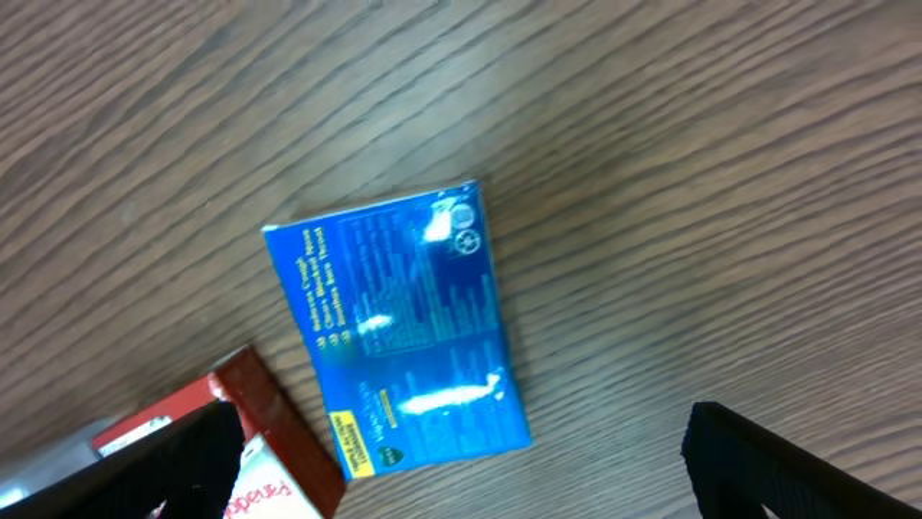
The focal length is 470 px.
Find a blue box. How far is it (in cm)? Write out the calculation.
Pixel: (382, 264)
Endpoints: (309, 355), (498, 314)
Apparent span = √((498 - 309)² + (355 - 314)²) = 193 px
Real span ≈ 7.5 cm
Distance = focal length · real span / apparent span = 470 · 7.5 / 193 = 18.3 cm
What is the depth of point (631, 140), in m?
0.185
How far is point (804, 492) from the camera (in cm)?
6.2
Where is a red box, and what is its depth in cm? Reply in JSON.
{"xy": [290, 485], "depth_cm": 20.1}
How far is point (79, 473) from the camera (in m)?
0.066
